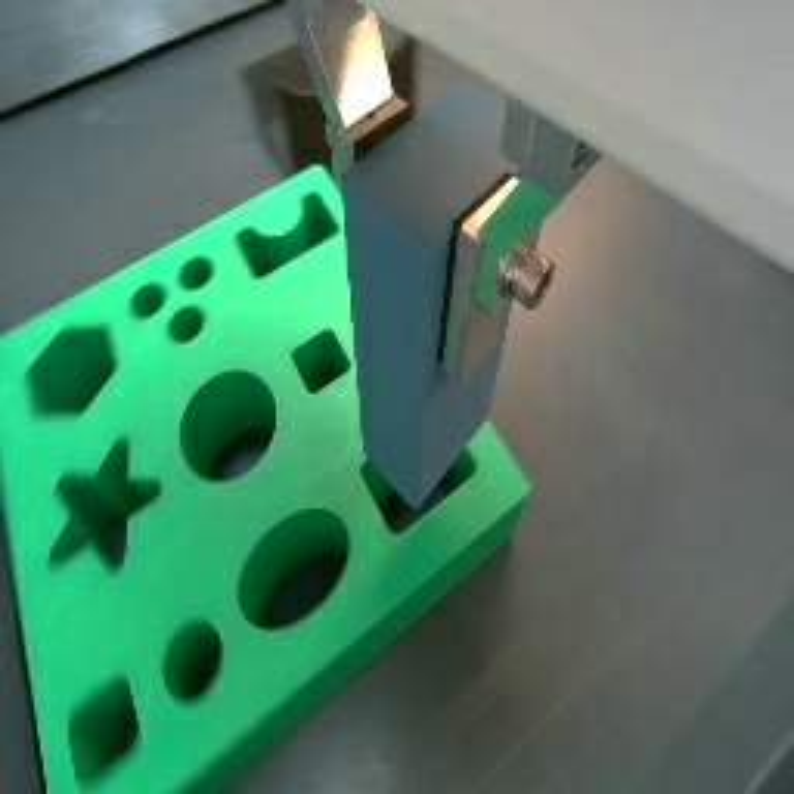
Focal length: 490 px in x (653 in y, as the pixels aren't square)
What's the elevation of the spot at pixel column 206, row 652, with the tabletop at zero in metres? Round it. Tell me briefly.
Its height is 0.02 m.
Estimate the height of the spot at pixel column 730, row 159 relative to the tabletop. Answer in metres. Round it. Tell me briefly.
It's 0.24 m up.
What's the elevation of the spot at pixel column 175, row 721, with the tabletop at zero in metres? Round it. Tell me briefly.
It's 0.05 m up.
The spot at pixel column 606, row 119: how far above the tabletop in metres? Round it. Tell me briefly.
Its height is 0.23 m.
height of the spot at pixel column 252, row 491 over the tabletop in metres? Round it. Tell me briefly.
Its height is 0.05 m.
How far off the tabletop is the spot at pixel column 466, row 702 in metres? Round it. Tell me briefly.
It's 0.00 m up.
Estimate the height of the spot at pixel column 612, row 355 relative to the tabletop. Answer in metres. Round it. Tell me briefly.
Its height is 0.00 m.
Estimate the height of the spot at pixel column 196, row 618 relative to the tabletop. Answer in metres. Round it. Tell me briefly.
It's 0.05 m up.
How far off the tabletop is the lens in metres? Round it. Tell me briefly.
It's 0.28 m up.
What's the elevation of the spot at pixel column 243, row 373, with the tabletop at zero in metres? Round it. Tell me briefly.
Its height is 0.05 m.
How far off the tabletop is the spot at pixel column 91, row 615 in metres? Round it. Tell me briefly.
It's 0.05 m up.
